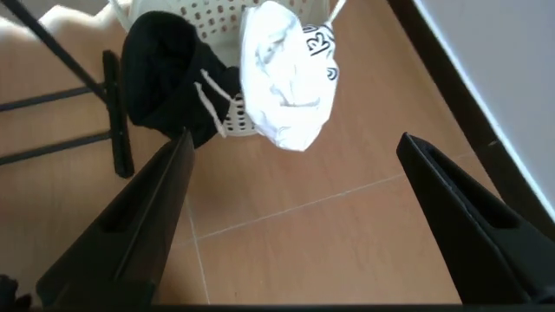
Estimate the extra distance from the camera to the spot at (x=446, y=288) compared with the spot at (x=259, y=36).

22 cm.

please estimate depth for the spot at (x=309, y=260)

69 cm.

Say the depth of the spot at (x=346, y=289).

67 cm.

Estimate, in the real 3D scene, the distance from the spot at (x=346, y=289) to the spot at (x=64, y=212).

73 cm.

